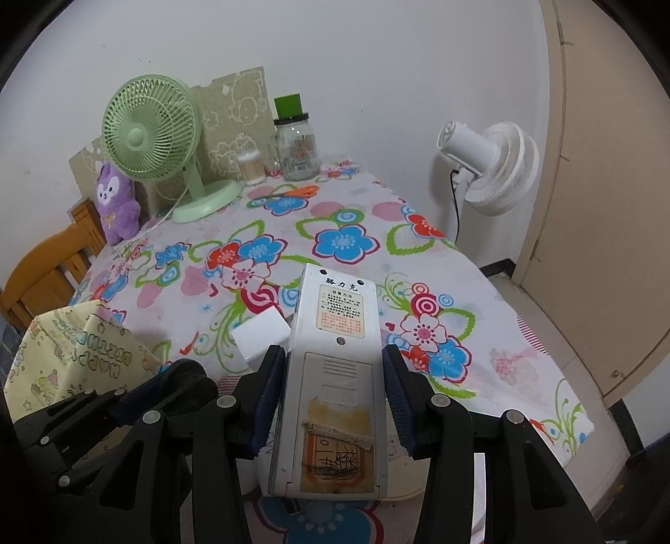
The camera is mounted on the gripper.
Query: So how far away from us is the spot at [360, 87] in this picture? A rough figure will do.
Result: That's 50 centimeters.
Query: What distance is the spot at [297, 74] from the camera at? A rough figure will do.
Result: 45 centimeters.
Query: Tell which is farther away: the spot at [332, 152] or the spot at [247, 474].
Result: Looks like the spot at [332, 152].
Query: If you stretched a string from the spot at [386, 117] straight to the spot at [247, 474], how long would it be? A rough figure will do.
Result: Roughly 75 centimeters in a straight line.
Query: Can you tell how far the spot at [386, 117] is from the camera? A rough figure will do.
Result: It's about 57 centimeters away.
